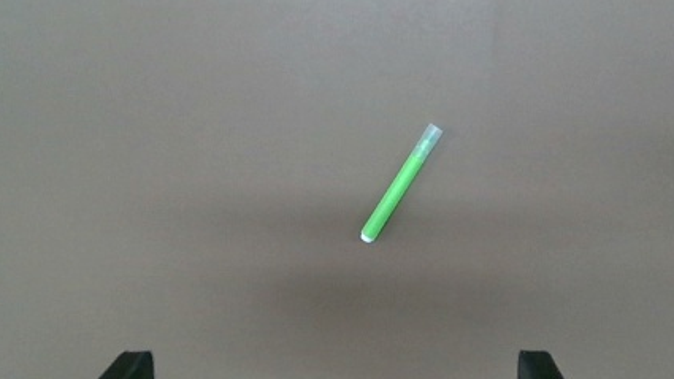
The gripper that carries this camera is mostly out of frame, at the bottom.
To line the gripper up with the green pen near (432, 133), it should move 63 mm to the right and 23 mm up.
